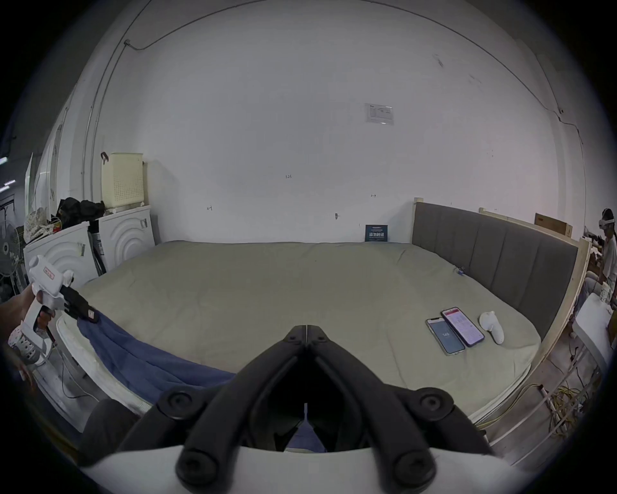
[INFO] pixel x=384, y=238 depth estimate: 131.8 cm
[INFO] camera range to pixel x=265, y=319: 48.8 cm
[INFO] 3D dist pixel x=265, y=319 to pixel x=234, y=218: 101.4 cm
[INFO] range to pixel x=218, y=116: 106.4 cm
